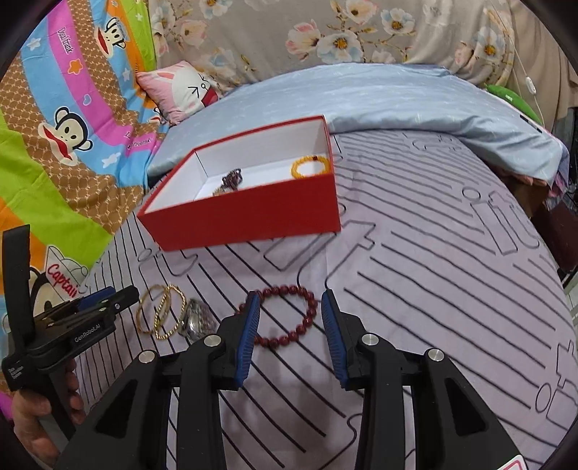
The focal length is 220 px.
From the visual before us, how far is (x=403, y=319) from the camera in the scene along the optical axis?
0.144 meters

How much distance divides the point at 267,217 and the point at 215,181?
0.207 meters

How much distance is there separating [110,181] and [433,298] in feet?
2.156

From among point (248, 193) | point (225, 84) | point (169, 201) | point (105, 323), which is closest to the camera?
point (105, 323)

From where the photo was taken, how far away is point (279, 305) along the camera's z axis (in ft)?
0.595

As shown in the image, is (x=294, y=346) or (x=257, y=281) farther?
(x=257, y=281)

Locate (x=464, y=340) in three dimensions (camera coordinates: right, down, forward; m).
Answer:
(0.127, 0.071, 0.115)

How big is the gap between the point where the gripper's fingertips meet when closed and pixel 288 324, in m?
0.048

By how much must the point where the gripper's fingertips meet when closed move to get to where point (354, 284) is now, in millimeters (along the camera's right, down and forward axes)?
(51, -3, 47)

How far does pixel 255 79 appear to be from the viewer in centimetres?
94.1

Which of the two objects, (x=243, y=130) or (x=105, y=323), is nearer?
(x=105, y=323)

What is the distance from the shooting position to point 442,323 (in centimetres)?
13.1

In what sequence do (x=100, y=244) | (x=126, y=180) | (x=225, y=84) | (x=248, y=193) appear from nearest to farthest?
(x=248, y=193)
(x=100, y=244)
(x=126, y=180)
(x=225, y=84)

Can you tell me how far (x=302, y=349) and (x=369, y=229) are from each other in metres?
0.128

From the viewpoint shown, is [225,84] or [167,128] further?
[225,84]

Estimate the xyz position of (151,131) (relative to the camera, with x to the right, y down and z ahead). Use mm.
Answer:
(-478, -384, 587)

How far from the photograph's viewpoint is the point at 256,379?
0.143m

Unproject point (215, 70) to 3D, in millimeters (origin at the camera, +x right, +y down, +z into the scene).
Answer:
(-400, -913, 875)

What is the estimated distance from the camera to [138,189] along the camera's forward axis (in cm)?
44.9

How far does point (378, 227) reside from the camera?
208 mm

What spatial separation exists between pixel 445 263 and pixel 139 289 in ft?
1.103

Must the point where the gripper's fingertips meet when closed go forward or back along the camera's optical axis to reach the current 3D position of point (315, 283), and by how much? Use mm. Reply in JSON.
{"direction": "forward", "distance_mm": 58}

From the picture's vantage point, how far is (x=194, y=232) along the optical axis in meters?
0.234

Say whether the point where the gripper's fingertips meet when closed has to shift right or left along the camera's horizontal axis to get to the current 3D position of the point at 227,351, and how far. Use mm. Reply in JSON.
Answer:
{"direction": "left", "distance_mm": 25}

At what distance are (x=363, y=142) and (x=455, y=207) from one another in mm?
196

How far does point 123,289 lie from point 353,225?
24.2cm

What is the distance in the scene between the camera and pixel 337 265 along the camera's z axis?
192mm
